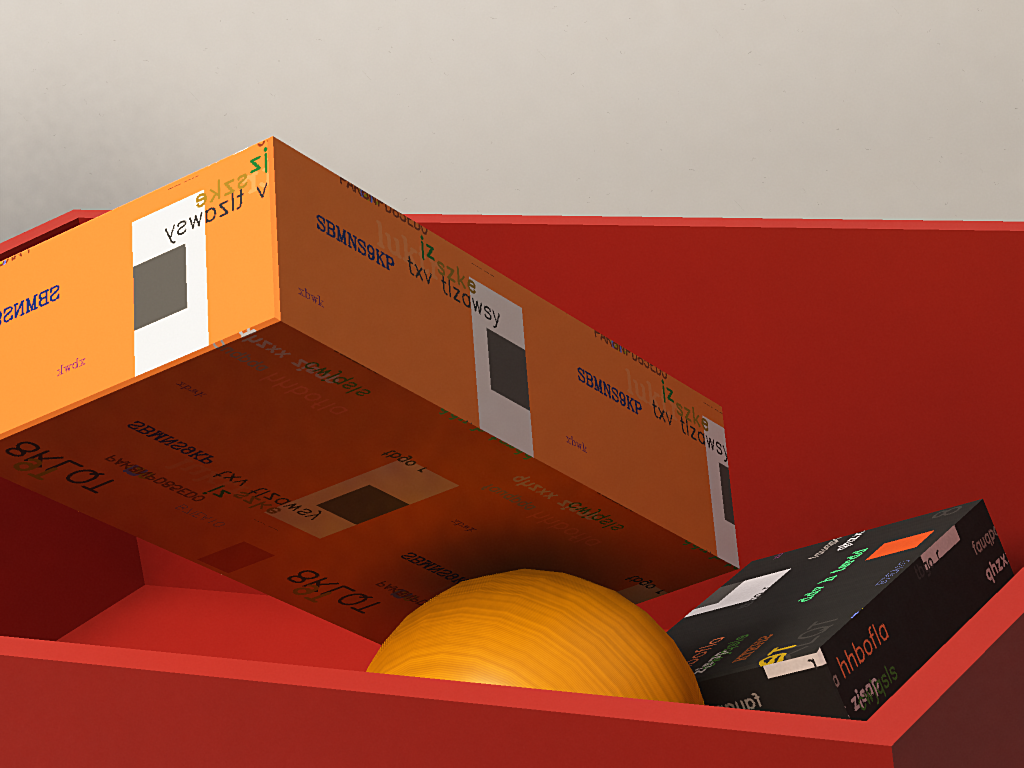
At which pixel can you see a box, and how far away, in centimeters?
(344, 403), 67.5 centimeters

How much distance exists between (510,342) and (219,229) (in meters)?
0.08

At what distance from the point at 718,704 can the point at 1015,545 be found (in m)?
0.12

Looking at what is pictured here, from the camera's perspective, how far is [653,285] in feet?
2.89

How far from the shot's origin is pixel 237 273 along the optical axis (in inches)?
25.66

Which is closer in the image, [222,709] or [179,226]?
[222,709]

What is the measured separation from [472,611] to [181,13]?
0.76 m

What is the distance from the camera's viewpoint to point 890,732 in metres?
0.54

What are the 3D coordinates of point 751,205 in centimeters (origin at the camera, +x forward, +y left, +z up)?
(144.9, -10.5, 7.9)

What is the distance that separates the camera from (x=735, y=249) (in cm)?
86.4

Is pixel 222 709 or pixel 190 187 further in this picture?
pixel 190 187

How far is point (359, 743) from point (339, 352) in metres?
0.09

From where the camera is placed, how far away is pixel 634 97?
4.716 ft

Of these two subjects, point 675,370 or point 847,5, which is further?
point 847,5

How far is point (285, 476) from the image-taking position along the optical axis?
703 millimetres

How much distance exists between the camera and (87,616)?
3.231ft

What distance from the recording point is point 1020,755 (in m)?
0.58

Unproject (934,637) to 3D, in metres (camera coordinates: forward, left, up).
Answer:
(0.787, -0.101, -0.061)
